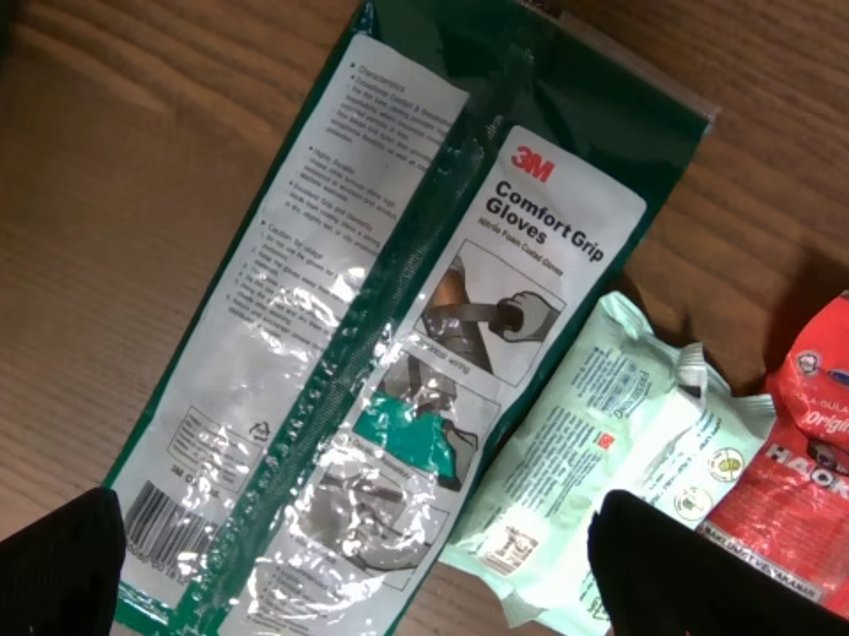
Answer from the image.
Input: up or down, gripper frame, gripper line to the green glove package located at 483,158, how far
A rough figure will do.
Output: Up 3 cm
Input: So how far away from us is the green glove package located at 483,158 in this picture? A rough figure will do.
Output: 21 cm
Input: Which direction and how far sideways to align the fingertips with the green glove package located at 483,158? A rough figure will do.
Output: Right 5 cm
